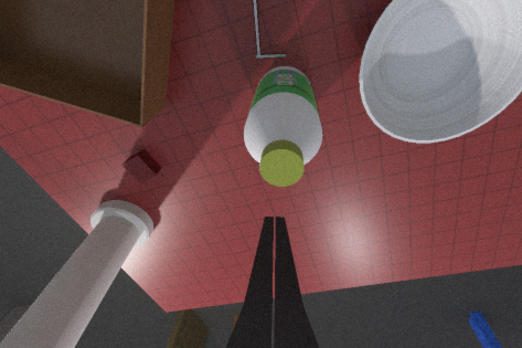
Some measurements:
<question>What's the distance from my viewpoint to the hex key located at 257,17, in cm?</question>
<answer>25.6 cm.</answer>
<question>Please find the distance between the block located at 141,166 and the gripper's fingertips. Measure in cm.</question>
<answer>27.2 cm.</answer>
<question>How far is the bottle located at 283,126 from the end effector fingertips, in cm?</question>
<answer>7.7 cm.</answer>
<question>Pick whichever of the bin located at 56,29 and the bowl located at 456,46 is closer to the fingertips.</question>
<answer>The bowl.</answer>
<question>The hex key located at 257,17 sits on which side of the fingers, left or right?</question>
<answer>Left.</answer>
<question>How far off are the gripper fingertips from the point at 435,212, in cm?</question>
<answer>35.0 cm.</answer>
